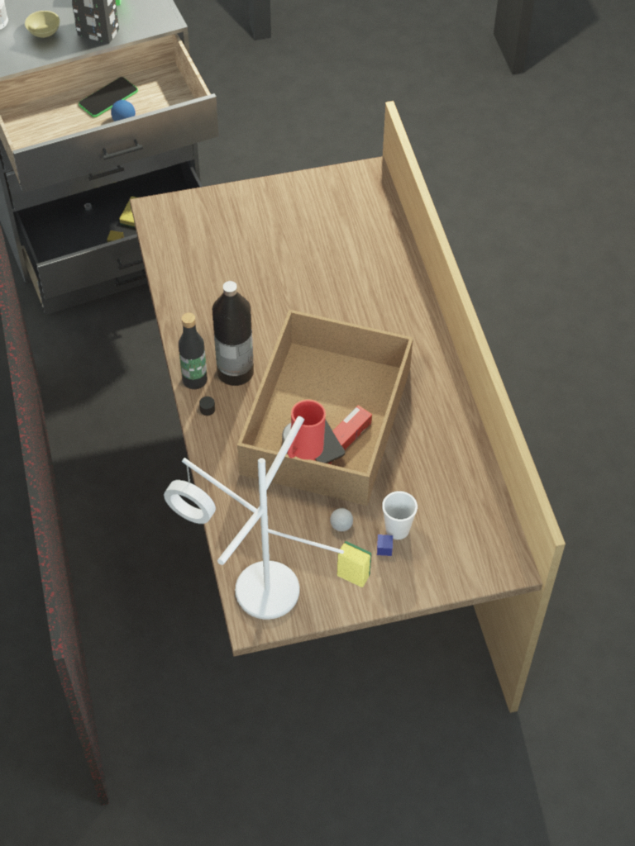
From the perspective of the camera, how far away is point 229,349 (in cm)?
336.1

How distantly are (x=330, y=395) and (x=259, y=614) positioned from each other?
0.601 metres

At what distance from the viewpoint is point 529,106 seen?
4.965 metres

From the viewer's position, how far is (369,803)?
357.6cm

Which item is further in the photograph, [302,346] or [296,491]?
[302,346]

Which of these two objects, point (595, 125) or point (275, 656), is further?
point (595, 125)

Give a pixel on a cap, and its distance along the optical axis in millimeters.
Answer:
(207,406), 3406 millimeters

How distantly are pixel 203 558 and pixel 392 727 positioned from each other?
69.0 cm

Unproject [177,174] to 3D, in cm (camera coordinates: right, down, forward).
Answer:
(-43.2, -76.6, 453.4)

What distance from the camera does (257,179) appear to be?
3858 millimetres

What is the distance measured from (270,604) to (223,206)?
1169 mm

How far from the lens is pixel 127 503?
13.322 ft

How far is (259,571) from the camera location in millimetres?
3175

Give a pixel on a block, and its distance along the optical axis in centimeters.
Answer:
(384, 545), 319.1 centimeters

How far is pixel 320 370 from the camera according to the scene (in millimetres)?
3499

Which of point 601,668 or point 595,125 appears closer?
point 601,668

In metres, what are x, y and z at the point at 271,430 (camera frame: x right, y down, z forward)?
(-0.106, 0.018, 3.399)

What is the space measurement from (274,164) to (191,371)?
157.8 cm

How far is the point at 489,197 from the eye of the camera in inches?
186.12
